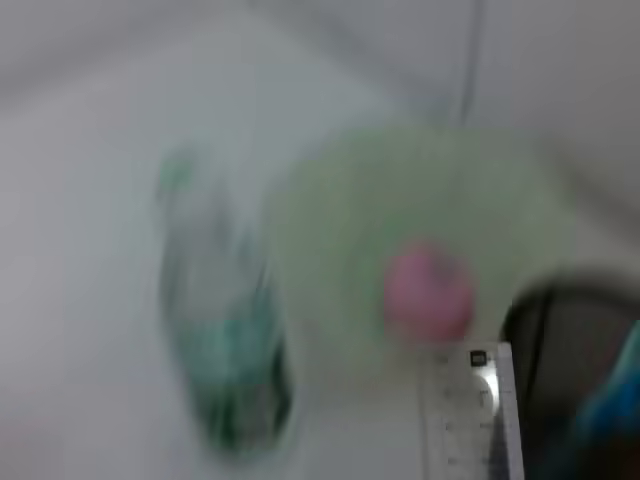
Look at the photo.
distance from camera to the spot at x=404, y=365? A rough figure will do.
Answer:
0.41 metres
What's the straight distance from the spot at x=616, y=221 over to the spot at x=613, y=134? A rough figure will do.
Answer:
0.07 metres
What is the depth value of the spot at x=201, y=442? A rough figure will do.
Answer:
0.40 metres
depth of the spot at x=616, y=221
A rough figure will do.
Answer:
0.48 metres
How far do you reckon the spot at x=623, y=39 is from the spot at x=102, y=216? A rough figure will do.
Answer:
0.45 metres
